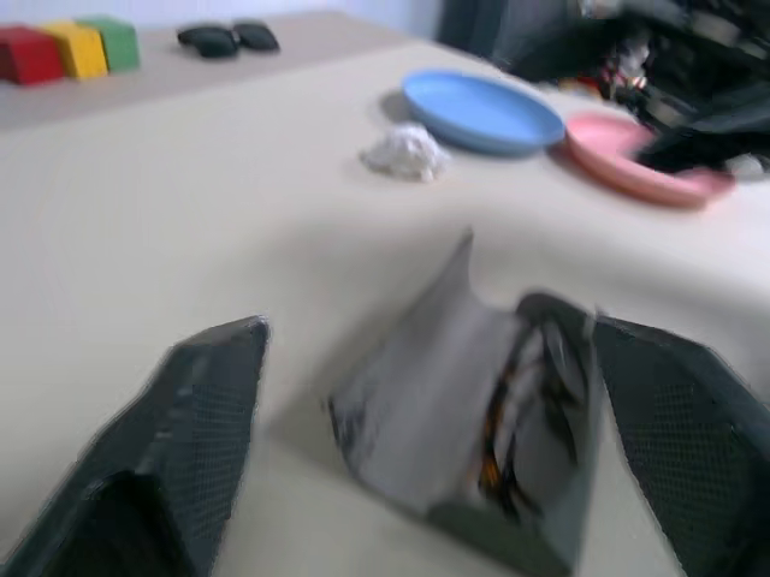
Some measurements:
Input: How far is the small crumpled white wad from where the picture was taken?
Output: Looking through the camera, the small crumpled white wad is about 15.5 inches away.
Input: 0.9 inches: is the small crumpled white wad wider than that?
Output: yes
